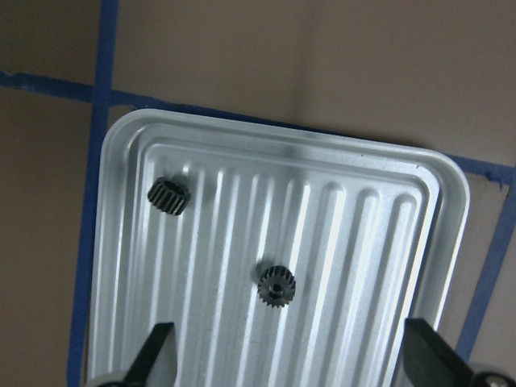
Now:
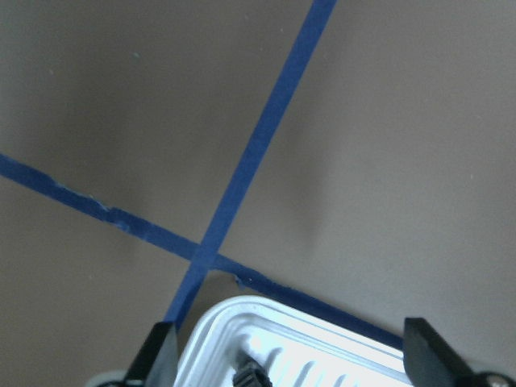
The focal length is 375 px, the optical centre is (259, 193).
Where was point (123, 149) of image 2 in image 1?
[8, 19]
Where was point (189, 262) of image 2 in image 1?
[91, 104]
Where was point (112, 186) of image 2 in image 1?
[10, 55]
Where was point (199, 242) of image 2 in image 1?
[93, 84]
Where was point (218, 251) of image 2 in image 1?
[111, 88]
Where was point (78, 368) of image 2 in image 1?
[36, 222]
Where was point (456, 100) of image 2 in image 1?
out of view
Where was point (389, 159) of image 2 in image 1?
out of view
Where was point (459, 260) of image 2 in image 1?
[337, 31]
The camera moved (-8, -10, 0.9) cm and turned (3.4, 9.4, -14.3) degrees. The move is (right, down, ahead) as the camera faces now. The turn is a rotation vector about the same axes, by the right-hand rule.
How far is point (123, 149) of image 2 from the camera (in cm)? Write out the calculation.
In image 1: (8, 19)
Lens distortion: small
Corrected for the turn = (8, 19) rotated by (-3.4, -9.4, 14.3) degrees = (-26, -43)
Disparity in y = -43 - 149 = -192 px
Pixels from centre = -43 - 193 = -236 px
Depth = (focal length × move down - pixels from centre × move ahead) / disparity = (375 × (-10) - (-236) × 0.9) / (-192) = (-3750 - (-212.4)) / (-192) = -3537.6 / (-192) = 18.4 cm
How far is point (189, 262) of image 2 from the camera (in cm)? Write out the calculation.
In image 1: (91, 104)
Lens distortion: small
Corrected for the turn = (91, 104) rotated by (-3.4, -9.4, 14.3) degrees = (42, 71)
Disparity in y = 71 - 262 = -191 px
Pixels from centre = 71 - 193 = -122 px
Depth = (focal length × move down - pixels from centre × move ahead) / disparity = (375 × (-10) - (-122) × 0.9) / (-191) = (-3750 - (-109.8)) / (-191) = -3640.2 / (-191) = 19.1 cm
